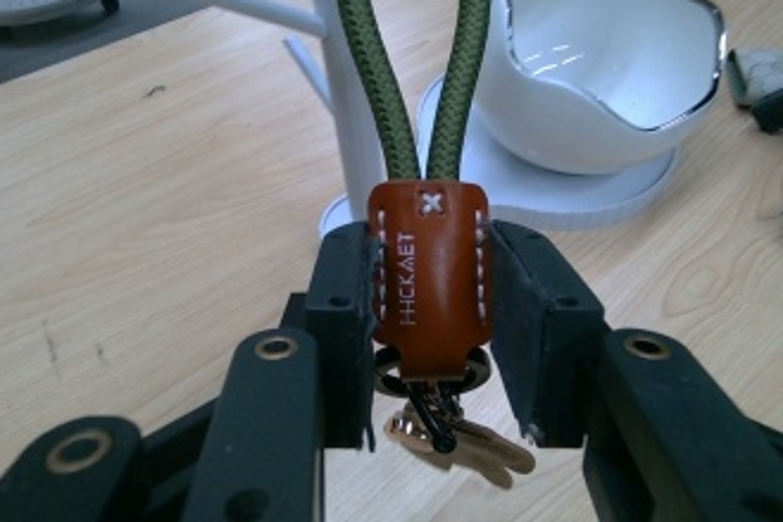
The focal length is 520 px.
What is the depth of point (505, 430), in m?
0.226
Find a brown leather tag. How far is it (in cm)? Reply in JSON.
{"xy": [429, 218], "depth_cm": 9.2}
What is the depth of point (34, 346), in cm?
26.4
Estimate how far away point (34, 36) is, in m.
1.540
